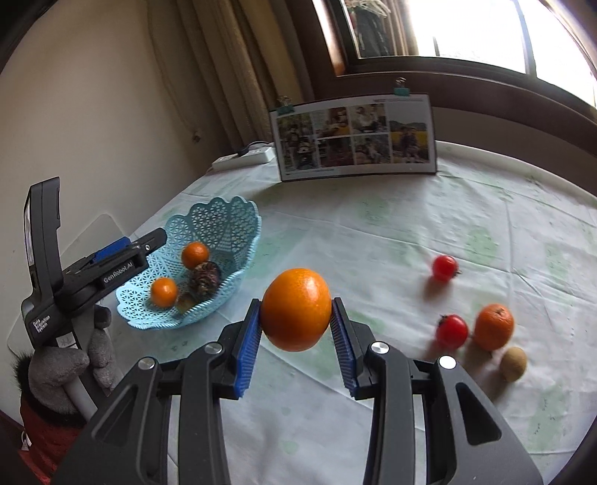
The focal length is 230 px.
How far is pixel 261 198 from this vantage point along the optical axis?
0.408 metres

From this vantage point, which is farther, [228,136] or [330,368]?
[228,136]

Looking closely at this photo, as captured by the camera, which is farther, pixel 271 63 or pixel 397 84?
pixel 271 63

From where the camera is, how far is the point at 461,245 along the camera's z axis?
0.214m

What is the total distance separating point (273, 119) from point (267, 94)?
0.461 m

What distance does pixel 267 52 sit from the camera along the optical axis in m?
0.585

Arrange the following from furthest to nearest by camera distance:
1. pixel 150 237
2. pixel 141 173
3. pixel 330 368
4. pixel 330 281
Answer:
pixel 141 173 → pixel 330 281 → pixel 150 237 → pixel 330 368

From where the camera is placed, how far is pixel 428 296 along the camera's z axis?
7.34 inches

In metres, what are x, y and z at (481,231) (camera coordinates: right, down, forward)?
(0.230, -0.019, 0.216)

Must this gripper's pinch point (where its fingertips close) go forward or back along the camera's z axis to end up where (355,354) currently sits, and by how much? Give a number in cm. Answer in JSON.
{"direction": "back", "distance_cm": 5.6}

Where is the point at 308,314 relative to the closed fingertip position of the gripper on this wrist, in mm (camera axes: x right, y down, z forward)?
(4, -6, -28)

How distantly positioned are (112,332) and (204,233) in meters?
0.226

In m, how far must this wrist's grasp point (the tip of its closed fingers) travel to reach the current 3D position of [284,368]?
0.083

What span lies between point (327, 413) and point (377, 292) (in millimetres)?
120

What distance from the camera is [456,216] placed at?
0.247m

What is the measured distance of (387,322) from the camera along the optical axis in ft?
0.594

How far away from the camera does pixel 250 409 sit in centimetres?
15.3

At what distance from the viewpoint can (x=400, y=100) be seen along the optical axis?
296 millimetres

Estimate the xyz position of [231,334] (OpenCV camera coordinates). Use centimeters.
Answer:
(-2.7, 3.7, 8.8)

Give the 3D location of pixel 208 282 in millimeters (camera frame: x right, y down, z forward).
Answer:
(-95, 39, 233)

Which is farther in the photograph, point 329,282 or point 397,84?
point 397,84

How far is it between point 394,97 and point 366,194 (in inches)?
7.15

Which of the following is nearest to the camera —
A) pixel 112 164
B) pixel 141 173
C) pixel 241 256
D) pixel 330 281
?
pixel 330 281

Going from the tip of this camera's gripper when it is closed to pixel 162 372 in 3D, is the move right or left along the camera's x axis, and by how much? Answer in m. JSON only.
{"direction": "left", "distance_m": 0.049}

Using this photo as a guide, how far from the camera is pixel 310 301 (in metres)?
0.103

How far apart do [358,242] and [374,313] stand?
0.097m
